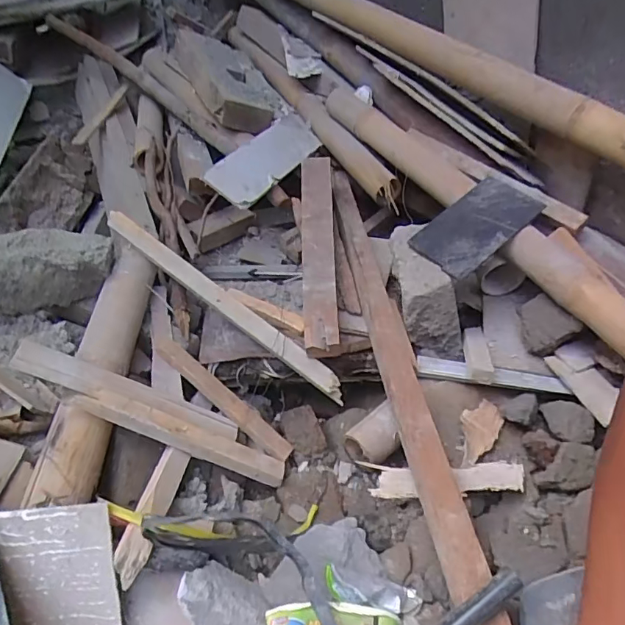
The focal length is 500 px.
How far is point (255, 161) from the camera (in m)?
0.989
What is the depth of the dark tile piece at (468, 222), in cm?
76.4
